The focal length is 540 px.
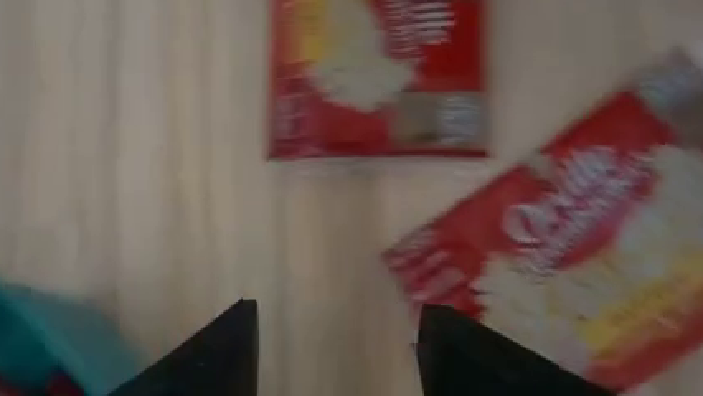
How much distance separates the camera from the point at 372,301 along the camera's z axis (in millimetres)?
247

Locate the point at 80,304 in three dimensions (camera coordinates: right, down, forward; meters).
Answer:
(-0.135, 0.053, 0.251)

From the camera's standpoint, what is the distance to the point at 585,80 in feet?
0.85

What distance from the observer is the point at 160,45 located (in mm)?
289

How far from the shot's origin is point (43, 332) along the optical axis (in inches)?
7.12

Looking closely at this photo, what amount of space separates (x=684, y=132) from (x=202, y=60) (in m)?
0.23

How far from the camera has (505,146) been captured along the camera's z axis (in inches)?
10.10

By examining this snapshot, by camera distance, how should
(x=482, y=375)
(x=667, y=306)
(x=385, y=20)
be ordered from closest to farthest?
(x=482, y=375) → (x=667, y=306) → (x=385, y=20)

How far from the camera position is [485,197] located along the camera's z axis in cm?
24.7

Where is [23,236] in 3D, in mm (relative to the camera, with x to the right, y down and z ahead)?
(-179, 21, 273)

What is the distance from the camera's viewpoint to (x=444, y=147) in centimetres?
25.7

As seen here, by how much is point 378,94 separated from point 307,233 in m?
0.07

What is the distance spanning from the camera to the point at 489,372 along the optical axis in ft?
0.25

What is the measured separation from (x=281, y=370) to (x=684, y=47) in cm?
23.4

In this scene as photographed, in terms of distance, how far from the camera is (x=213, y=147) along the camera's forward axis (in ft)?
0.90

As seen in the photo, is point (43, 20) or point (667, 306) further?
point (43, 20)

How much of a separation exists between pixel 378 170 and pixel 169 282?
11.8cm

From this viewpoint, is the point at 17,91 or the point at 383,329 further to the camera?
the point at 17,91

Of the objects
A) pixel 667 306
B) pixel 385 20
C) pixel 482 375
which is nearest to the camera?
pixel 482 375

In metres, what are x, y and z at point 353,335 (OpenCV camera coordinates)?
(0.001, 0.064, 0.245)

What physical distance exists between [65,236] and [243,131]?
111 millimetres

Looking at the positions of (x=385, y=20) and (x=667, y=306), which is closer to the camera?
(x=667, y=306)

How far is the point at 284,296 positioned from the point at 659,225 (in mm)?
167
